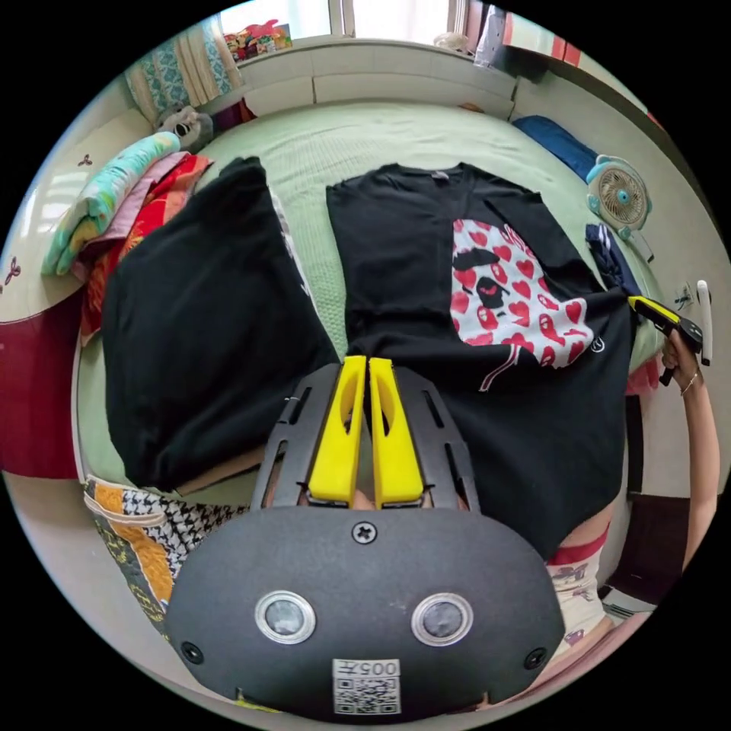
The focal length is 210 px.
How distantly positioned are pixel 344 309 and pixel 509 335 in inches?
9.77

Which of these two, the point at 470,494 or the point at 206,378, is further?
the point at 206,378

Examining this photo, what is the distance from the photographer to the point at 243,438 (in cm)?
19.3

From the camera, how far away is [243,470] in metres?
0.23

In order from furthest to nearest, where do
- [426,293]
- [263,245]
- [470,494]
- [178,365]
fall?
[426,293], [263,245], [178,365], [470,494]

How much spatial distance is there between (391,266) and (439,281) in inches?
3.03

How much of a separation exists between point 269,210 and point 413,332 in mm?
239

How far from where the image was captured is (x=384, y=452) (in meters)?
0.08

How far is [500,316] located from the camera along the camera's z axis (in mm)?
294

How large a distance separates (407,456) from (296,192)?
52.1cm

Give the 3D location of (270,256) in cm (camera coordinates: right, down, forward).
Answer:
(-10.7, -12.4, 19.9)

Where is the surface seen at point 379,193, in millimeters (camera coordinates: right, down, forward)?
(19, -355, 340)

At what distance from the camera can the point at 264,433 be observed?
202mm

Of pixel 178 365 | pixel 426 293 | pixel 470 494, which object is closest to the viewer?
pixel 470 494

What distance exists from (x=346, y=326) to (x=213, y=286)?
174mm

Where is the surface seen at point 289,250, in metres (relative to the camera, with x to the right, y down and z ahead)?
(-0.093, -0.139, 0.215)

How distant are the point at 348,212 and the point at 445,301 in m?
0.23

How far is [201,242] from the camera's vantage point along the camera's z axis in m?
0.18

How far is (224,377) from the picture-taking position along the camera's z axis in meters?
0.19

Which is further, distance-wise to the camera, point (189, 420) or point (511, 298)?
point (511, 298)

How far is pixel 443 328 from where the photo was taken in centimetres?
29.2

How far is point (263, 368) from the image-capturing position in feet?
0.68
